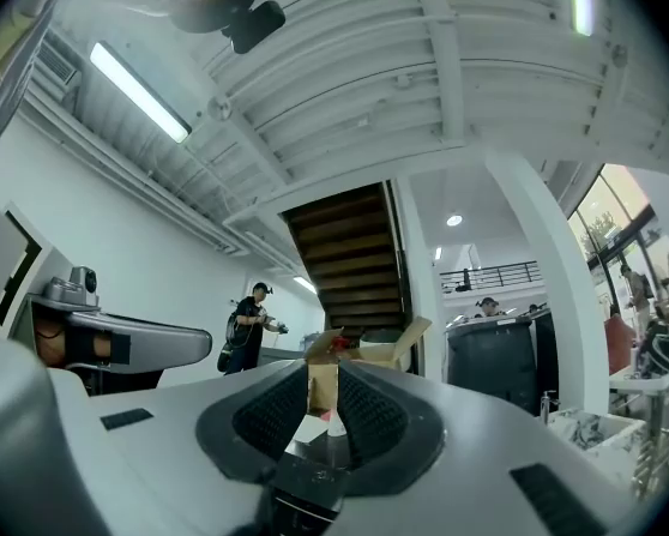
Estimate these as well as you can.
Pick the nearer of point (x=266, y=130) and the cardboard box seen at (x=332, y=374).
cardboard box seen at (x=332, y=374)
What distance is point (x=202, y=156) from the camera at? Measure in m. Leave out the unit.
1.48
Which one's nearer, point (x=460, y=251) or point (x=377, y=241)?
point (x=377, y=241)
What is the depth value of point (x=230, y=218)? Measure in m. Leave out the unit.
2.01
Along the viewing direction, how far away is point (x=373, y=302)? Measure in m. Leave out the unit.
2.72
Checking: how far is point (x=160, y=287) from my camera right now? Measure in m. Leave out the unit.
1.78
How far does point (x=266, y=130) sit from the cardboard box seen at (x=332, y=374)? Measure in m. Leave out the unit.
1.97
